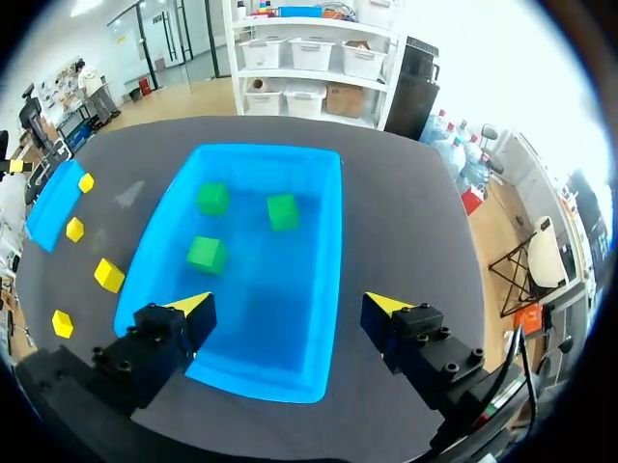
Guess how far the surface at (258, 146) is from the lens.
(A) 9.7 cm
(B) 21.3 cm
(B) 21.3 cm
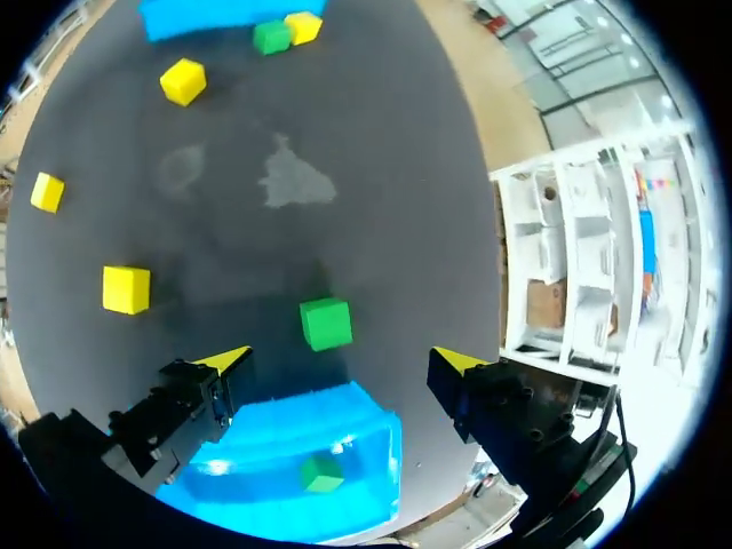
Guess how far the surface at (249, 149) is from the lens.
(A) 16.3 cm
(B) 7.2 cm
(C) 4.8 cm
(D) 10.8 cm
(A) 16.3 cm
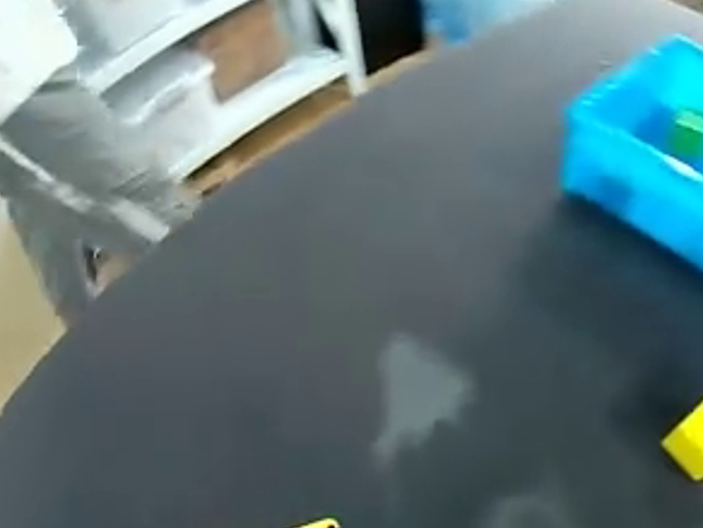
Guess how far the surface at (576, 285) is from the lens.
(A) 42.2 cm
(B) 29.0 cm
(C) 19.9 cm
(B) 29.0 cm
